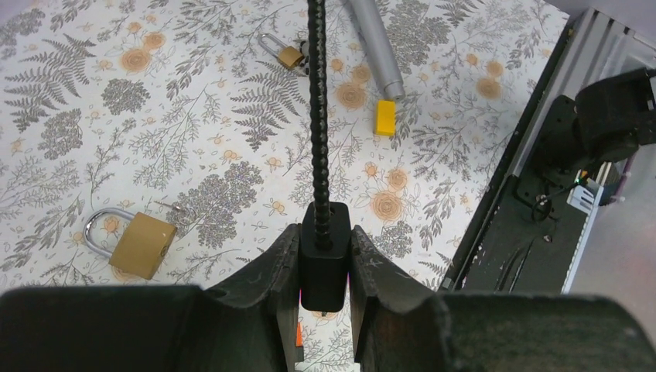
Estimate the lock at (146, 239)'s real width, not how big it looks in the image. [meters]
0.063 m.
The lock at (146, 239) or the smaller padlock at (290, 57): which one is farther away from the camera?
The smaller padlock.
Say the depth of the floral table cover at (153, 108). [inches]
17.9 in.
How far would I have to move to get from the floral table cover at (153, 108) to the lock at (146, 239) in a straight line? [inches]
7.2 in.
